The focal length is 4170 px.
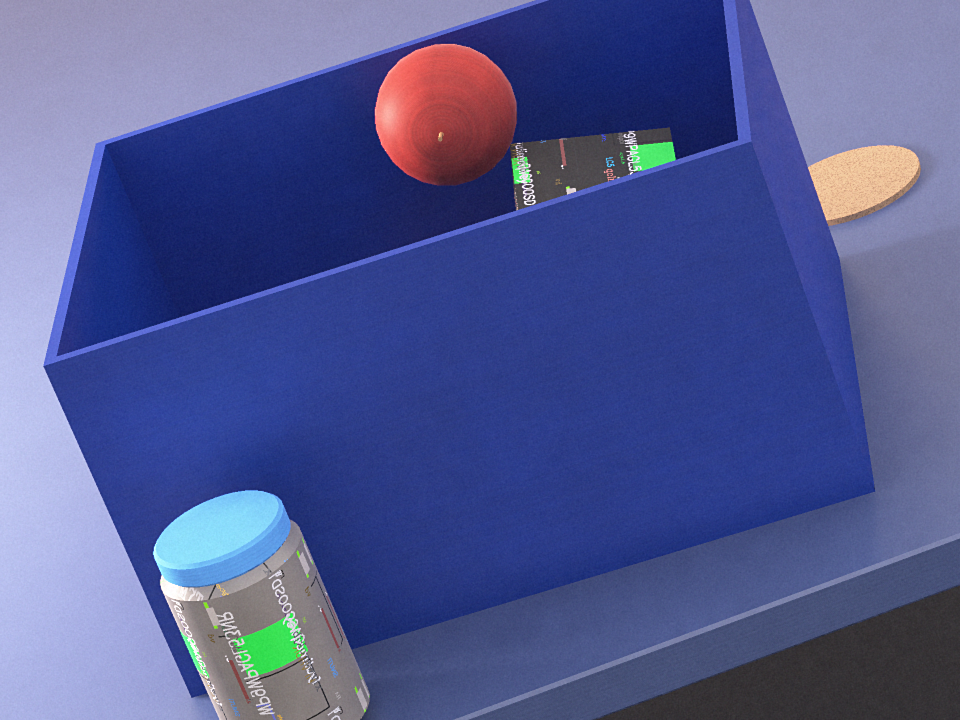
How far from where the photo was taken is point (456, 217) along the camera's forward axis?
252.6 centimetres

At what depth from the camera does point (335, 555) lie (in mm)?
2296

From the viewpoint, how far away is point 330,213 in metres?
2.525

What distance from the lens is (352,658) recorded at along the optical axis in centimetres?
224.3

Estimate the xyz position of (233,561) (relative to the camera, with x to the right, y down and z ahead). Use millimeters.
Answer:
(-129, 105, 2177)

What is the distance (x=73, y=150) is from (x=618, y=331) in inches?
39.92

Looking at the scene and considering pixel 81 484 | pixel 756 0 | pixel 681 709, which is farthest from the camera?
pixel 681 709

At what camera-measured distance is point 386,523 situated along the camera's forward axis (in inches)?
90.01

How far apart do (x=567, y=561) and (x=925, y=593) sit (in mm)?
206

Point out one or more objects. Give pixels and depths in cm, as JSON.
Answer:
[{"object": "coaster", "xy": [863, 180], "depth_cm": 261.8}]

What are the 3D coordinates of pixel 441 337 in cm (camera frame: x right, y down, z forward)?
(-2.1, -1.2, 223.5)

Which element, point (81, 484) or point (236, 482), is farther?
point (81, 484)

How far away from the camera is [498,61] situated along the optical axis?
2480 millimetres

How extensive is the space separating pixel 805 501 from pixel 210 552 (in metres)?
0.333

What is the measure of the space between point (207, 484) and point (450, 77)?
29.1 centimetres

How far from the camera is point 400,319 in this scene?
223.1cm

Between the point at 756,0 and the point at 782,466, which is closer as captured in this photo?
the point at 782,466

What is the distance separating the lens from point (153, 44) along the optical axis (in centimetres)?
330.6
